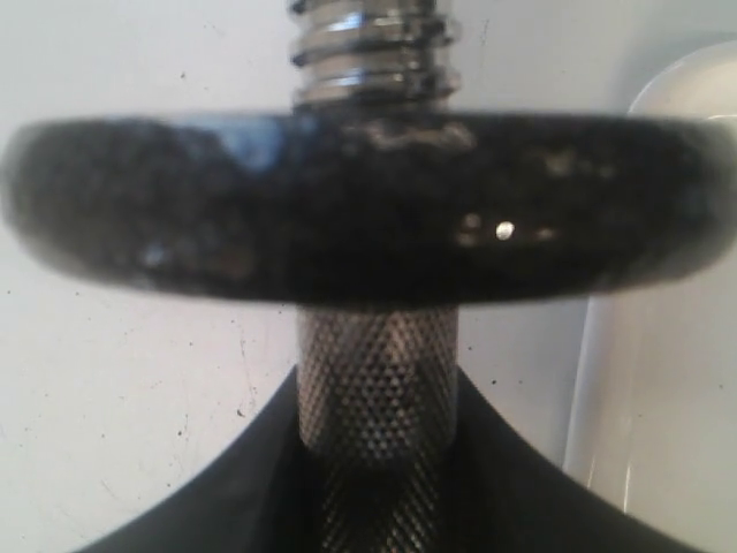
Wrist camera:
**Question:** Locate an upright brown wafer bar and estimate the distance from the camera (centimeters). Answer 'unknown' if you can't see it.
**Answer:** unknown

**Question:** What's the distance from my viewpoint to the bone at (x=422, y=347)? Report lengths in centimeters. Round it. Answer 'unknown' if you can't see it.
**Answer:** unknown

